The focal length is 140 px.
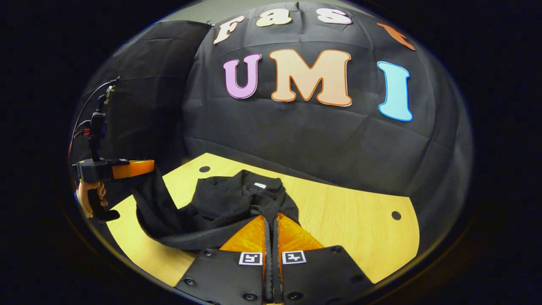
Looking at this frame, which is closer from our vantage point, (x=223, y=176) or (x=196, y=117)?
(x=223, y=176)

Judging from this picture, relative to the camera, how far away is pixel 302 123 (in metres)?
0.586

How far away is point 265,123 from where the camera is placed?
0.678 metres

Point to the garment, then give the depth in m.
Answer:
[220, 208], 0.381 m

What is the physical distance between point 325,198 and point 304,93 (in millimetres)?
487

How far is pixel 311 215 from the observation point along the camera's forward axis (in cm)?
37.6

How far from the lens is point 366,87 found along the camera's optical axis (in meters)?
0.362

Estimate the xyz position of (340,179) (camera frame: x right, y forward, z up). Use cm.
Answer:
(33.2, 58.1, -7.1)

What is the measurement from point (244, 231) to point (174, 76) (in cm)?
119.7

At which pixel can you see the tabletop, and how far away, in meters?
(351,224), 0.324 meters

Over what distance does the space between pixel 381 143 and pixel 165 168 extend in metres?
1.345

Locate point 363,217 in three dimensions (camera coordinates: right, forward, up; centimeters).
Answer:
(30.3, 34.0, -18.9)

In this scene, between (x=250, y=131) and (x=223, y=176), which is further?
(x=250, y=131)

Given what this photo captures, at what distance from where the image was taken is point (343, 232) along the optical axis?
0.303m

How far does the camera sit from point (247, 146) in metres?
0.802

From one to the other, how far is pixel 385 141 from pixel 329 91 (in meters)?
0.328

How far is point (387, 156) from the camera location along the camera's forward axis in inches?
16.56

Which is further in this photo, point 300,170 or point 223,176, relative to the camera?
point 300,170

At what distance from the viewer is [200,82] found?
0.752 m
